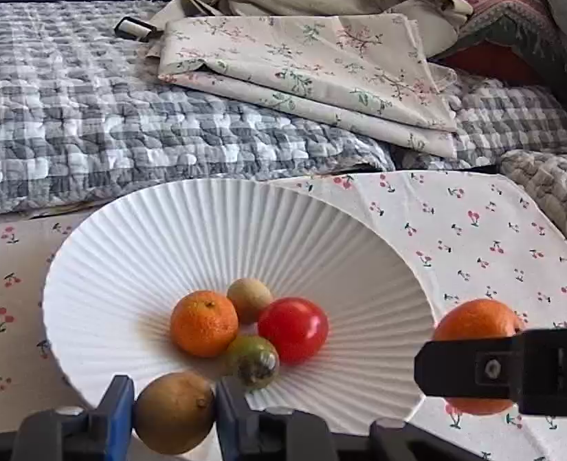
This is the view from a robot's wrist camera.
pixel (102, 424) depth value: 0.103 m
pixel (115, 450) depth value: 0.099 m
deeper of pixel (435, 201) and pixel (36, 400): pixel (435, 201)
